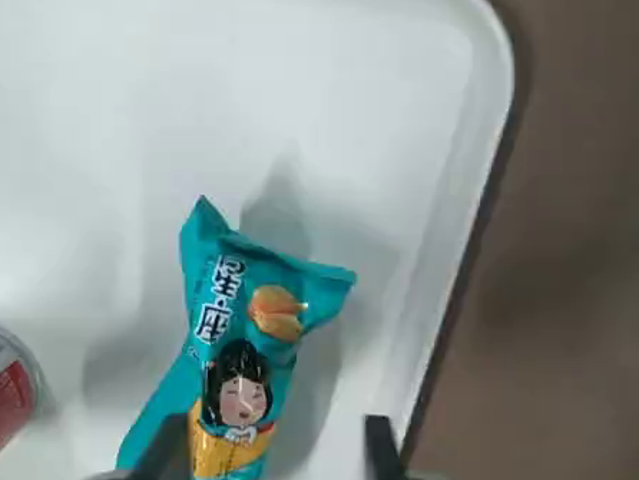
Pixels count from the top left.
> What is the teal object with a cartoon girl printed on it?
It is a snack packet.
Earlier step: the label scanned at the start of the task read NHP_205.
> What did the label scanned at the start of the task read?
The scanned label read NHP_205.
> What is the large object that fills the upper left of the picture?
A white tray
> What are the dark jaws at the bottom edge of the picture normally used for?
They are used for gripping and picking up objects.
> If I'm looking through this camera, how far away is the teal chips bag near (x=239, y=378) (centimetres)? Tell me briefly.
Depth: 16.6 cm.
